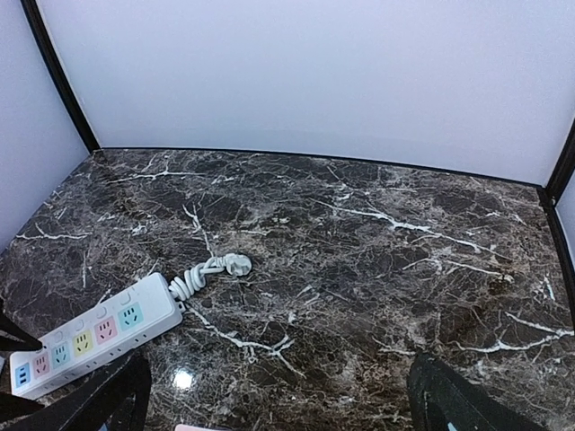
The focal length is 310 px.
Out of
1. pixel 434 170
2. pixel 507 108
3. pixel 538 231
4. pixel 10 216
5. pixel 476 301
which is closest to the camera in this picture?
pixel 476 301

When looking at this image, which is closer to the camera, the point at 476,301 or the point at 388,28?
the point at 476,301

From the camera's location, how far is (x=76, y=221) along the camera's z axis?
0.563 m

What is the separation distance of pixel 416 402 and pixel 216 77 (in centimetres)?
60.5

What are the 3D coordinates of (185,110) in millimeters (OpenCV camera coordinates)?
(-209, -236, 640)

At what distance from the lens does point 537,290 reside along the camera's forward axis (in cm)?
31.3

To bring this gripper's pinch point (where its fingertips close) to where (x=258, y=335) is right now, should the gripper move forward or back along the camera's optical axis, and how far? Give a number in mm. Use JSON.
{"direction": "forward", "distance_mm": 256}

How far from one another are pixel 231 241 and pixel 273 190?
0.409ft

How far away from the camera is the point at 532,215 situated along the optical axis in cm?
40.2

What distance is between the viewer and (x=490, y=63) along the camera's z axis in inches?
14.44

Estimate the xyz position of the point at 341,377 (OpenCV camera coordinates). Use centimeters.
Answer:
(6.8, 17.5, 29.9)

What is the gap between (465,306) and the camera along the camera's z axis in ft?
1.071

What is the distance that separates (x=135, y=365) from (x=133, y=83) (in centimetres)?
71.5

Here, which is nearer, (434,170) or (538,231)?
(538,231)

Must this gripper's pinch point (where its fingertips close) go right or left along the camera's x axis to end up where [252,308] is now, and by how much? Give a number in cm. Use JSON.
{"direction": "left", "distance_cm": 3.3}

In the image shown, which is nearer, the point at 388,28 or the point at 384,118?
the point at 388,28

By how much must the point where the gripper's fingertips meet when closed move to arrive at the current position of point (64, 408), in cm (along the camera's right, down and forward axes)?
(-5.3, -0.5, -4.1)

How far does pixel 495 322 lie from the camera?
0.989 feet

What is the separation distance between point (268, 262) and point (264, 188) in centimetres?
16.2

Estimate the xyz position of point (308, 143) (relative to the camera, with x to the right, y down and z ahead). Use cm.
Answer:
(5.9, -14.6, 60.0)

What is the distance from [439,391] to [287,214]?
0.420 m

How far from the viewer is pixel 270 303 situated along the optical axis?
0.380m

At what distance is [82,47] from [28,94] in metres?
0.203

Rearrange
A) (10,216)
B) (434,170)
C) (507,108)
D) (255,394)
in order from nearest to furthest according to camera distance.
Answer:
(255,394) < (507,108) < (434,170) < (10,216)

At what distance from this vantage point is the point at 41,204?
690mm

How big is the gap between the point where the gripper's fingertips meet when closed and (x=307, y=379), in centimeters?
24.7

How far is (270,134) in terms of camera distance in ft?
2.016
